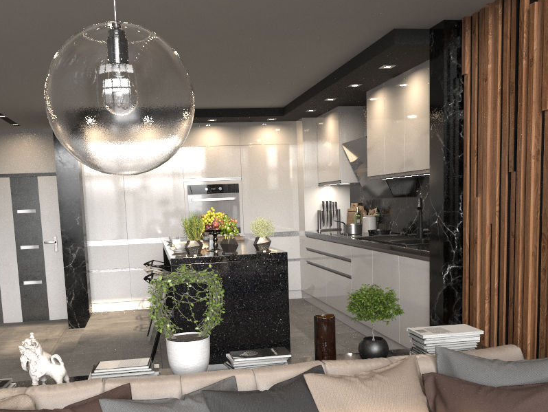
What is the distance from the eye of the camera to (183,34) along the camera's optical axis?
408 centimetres

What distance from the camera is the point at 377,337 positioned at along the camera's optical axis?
3.13 metres

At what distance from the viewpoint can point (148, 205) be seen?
753cm

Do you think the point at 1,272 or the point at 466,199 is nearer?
the point at 466,199

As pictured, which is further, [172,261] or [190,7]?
[172,261]

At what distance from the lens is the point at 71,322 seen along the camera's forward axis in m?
7.00

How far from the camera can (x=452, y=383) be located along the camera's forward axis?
2485 millimetres

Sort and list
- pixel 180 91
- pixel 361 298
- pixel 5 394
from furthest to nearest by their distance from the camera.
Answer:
pixel 361 298, pixel 5 394, pixel 180 91

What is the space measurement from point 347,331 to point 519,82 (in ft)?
10.2

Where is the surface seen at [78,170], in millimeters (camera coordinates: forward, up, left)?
(7034, 413, 2280)

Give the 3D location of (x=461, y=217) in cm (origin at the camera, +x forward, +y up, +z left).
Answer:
(409, -8, -125)

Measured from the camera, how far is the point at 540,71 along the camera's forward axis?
3.31 meters

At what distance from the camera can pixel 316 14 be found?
3787 millimetres

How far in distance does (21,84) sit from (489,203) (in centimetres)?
401

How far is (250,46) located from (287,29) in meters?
0.45

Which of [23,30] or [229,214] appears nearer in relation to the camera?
[23,30]

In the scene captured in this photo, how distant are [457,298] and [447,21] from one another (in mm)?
1794

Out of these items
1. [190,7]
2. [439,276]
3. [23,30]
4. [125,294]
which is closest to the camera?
[190,7]

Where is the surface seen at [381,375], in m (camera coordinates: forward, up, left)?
(2.50, -0.72, -0.46)

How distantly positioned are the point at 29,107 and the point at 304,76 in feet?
10.1

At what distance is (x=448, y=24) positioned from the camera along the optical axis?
406 cm

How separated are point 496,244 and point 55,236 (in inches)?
250

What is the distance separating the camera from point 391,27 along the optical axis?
417 centimetres
